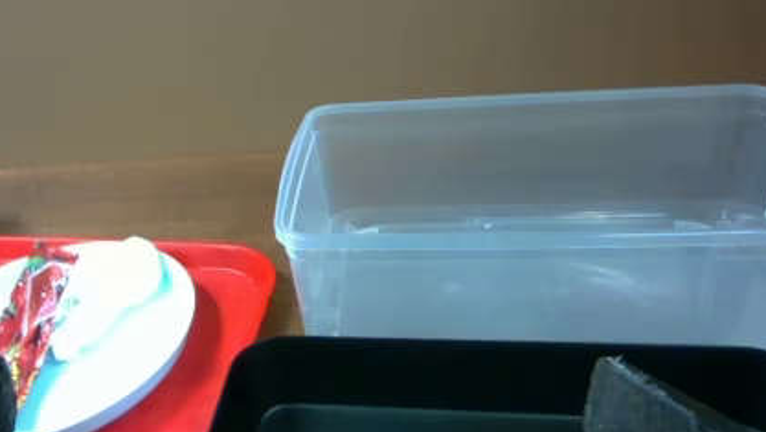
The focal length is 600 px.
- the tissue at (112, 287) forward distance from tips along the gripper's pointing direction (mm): 269
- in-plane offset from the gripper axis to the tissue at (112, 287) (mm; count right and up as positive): [-131, -178]
